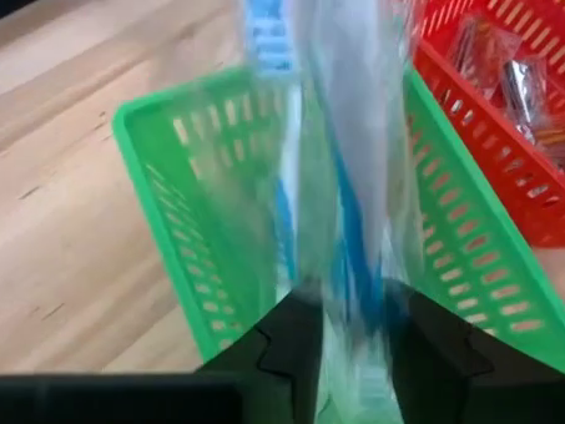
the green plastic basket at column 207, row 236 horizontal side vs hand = left
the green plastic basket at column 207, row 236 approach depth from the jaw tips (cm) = 6.5
